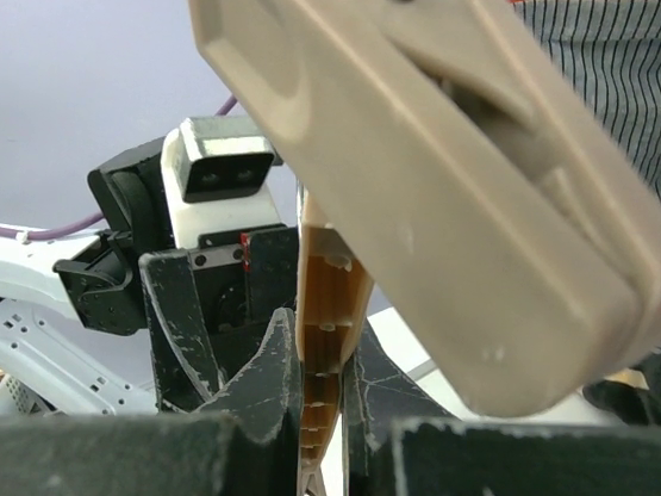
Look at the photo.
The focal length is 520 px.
Looking through the camera, pixel x=410, y=49 is about 6.6 cm away.
In camera coordinates, pixel x=7, y=142 has a depth of 68.2 cm.
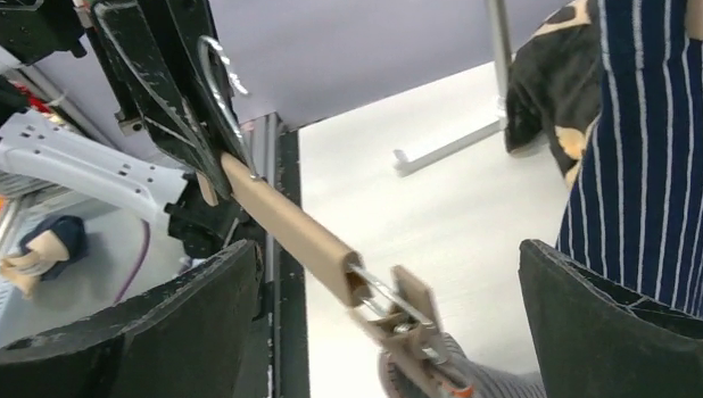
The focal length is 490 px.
Looking through the camera, pixel x=197, y=209 is about 58.5 cm away.
In camera coordinates, pixel x=407, y=195 has a depth of 67.1 cm.
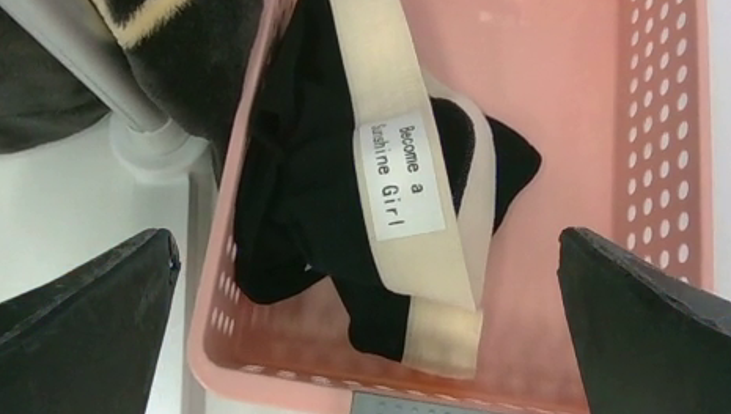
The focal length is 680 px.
Looking through the camera, pixel x=352, y=361 is about 34.4 cm away.
In camera coordinates, pixel x=44, y=66 has a depth of 28.2 cm.
